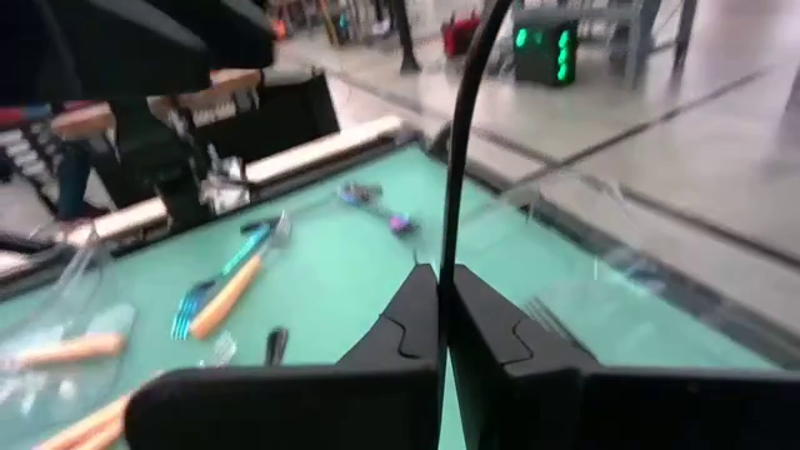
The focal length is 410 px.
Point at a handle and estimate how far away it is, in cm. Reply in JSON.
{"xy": [209, 318], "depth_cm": 41.3}
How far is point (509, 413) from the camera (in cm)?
6.0
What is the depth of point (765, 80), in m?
2.64
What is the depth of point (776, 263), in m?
1.42
